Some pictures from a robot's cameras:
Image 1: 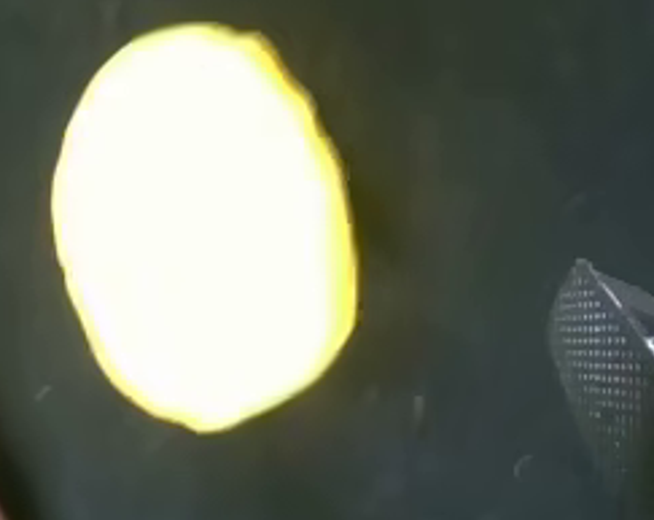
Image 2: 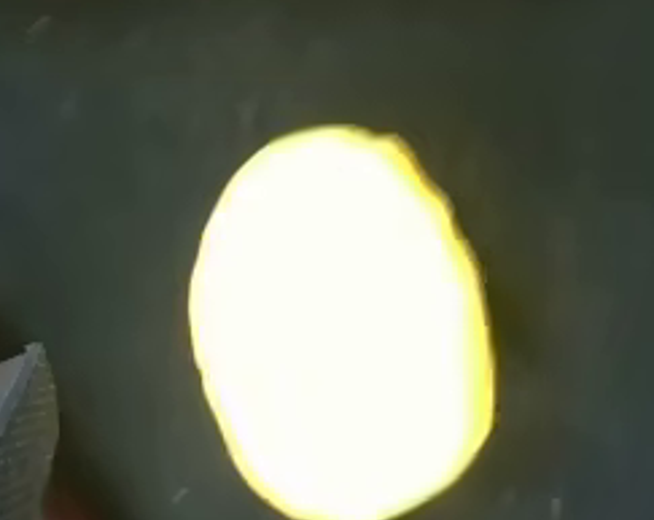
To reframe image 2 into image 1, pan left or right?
right
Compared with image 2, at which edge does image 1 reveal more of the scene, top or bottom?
bottom
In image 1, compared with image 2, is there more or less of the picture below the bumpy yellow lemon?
more
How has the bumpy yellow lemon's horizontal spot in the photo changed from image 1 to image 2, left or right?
right
